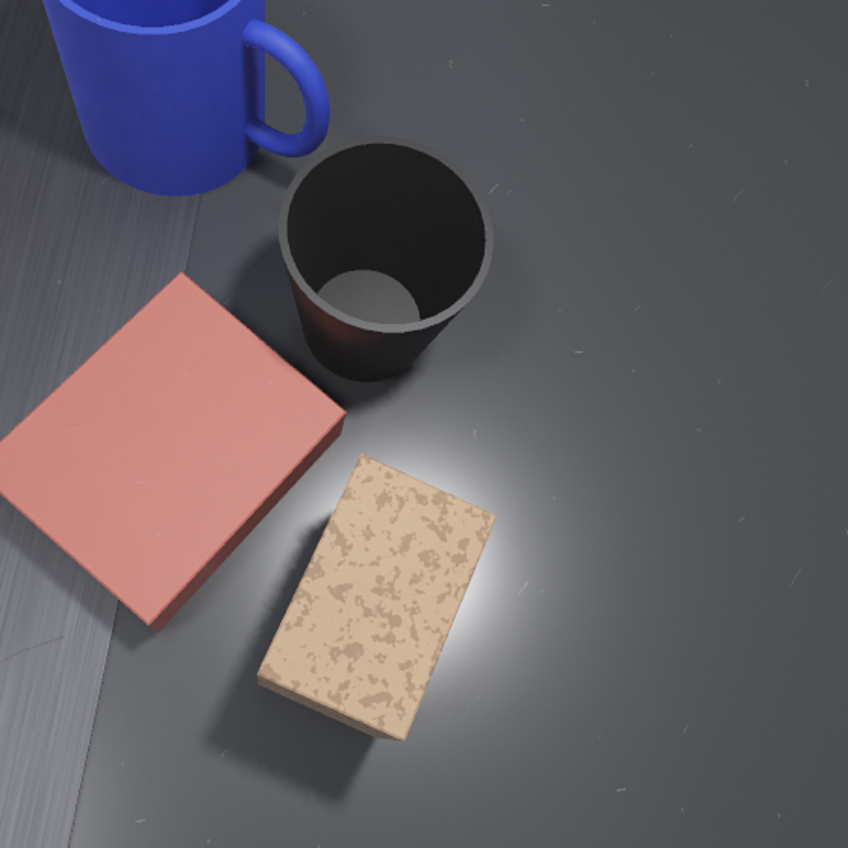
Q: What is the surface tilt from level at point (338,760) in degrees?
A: About 0°.
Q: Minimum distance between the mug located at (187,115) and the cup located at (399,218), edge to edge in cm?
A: About 2.7 cm.
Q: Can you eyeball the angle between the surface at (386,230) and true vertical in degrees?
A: About 8°.
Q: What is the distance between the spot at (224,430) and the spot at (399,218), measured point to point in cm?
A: About 11.5 cm.
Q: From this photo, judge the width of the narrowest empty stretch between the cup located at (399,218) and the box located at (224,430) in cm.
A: About 1.4 cm.
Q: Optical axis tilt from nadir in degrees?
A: About 19°.
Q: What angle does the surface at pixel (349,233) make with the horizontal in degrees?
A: About 82°.
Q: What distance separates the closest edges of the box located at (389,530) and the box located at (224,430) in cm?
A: About 2.1 cm.
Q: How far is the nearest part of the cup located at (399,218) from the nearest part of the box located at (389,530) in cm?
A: About 4.5 cm.
